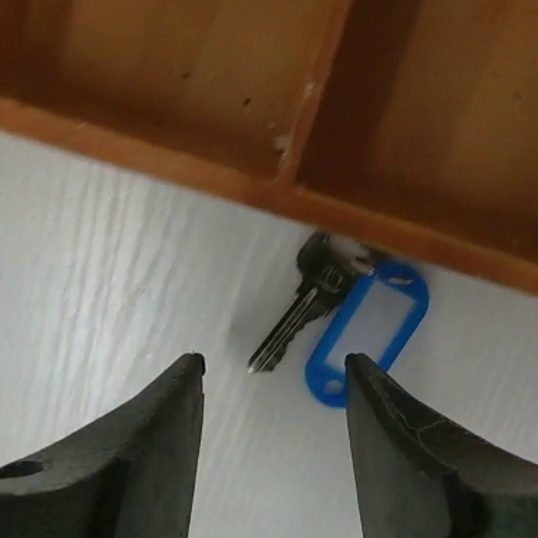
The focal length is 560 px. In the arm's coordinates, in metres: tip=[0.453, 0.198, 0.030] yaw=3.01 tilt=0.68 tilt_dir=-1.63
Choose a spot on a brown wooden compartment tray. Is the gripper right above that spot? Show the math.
Brown wooden compartment tray: at (517, 121)
Spot straight below the gripper: (278, 345)
Error right in the image: about 0.063 m
Error up in the image: about 0.063 m
Image right, in the arm's axes = (cos(yaw), sin(yaw)) = (cos(3.01), sin(3.01)) = (-0.991, 0.131)
Image up, in the arm's axes = (-sin(yaw), cos(yaw)) = (-0.131, -0.991)
Move = error right * image right + error up * image up = 0.063 * (-0.991, 0.131) + 0.063 * (-0.131, -0.991) = (-0.071, -0.054) m
Target = tip + move = (0.453, 0.198) + (-0.071, -0.054) = (0.382, 0.144) m
Distance to move = sqrt((-0.071)^2 + (-0.054)^2) = 0.089 m
Lined up (within 0.02 m)? 0.089 >= 0.02, so no
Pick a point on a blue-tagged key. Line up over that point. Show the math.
Blue-tagged key: at (384, 309)
Spot straight below the gripper: (278, 345)
Error right in the image: about 0.031 m
Error up in the image: about 0.011 m
Image right, in the arm's axes = (cos(yaw), sin(yaw)) = (cos(3.01), sin(3.01)) = (-0.991, 0.131)
Image up, in the arm's axes = (-sin(yaw), cos(yaw)) = (-0.131, -0.991)
Move = error right * image right + error up * image up = 0.031 * (-0.991, 0.131) + 0.011 * (-0.131, -0.991) = (-0.032, -0.007) m
Target = tip + move = (0.453, 0.198) + (-0.032, -0.007) = (0.421, 0.191) m
Distance to move = sqrt((-0.032)^2 + (-0.007)^2) = 0.033 m
Lined up to begin with (within 0.02 m)? 0.033 >= 0.02, so no
